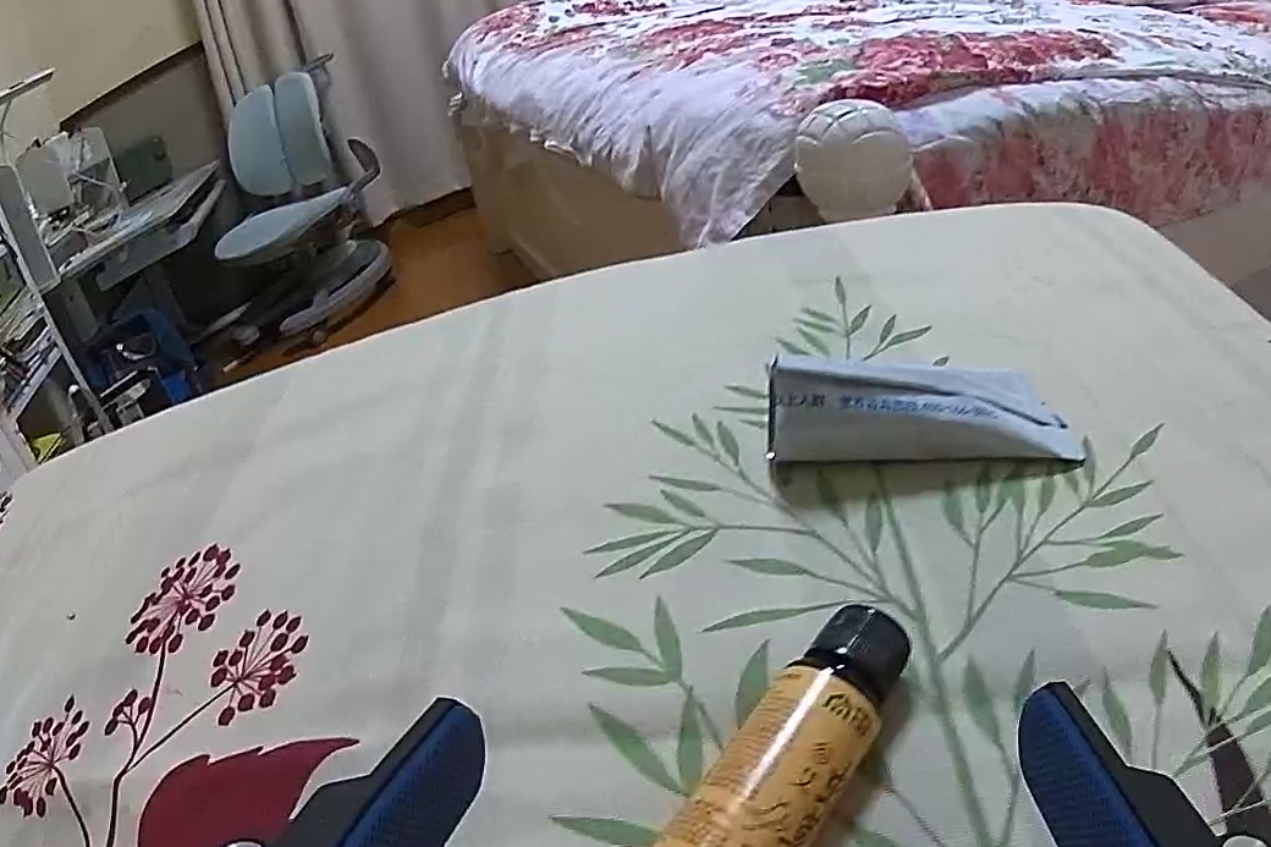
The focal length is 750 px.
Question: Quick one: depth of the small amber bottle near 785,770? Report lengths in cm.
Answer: It's roughly 12.7 cm from the lens.

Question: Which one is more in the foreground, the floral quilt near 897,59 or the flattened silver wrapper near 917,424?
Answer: the flattened silver wrapper

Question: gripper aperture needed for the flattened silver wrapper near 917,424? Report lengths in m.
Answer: 0.027 m

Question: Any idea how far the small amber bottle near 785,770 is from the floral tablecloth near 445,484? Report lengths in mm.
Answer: That's roughly 166 mm.

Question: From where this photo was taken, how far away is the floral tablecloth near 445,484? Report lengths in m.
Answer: 0.242 m or so.

